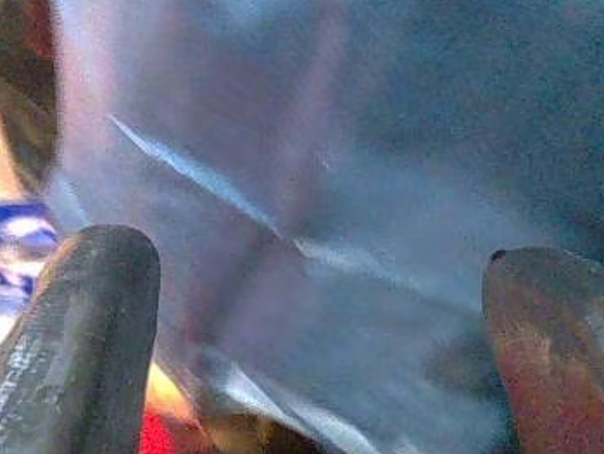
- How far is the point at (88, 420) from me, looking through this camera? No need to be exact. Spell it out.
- six centimetres
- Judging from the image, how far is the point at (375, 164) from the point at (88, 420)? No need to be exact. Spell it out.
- twenty-two centimetres
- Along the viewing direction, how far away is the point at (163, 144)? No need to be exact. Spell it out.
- thirty-three centimetres
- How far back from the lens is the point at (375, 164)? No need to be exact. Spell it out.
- twenty-seven centimetres
